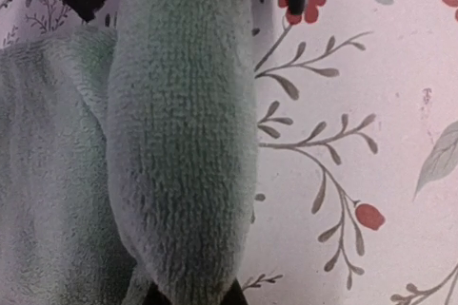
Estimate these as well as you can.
Work out how the tool tip must move in its own frame to touch the towel at pixel 181,136. In mm, please. A rough figure will do. Say it as you would aloud.
Three millimetres left, fifty-three millimetres up and one millimetre back

